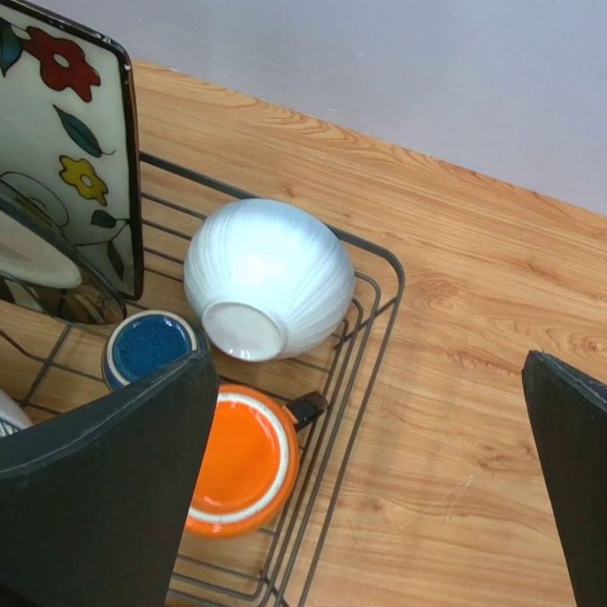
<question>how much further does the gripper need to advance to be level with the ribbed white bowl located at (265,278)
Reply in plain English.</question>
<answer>13.9cm ahead.</answer>
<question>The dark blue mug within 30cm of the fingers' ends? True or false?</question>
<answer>True.</answer>
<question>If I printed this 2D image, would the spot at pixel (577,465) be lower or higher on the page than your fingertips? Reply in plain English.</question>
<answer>The spot at pixel (577,465) is lower in the 2D image.</answer>
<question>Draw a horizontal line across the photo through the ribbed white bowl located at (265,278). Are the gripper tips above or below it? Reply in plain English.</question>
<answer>In the photo, the gripper tips are below the ribbed white bowl located at (265,278).</answer>
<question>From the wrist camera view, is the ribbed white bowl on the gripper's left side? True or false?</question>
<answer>True.</answer>
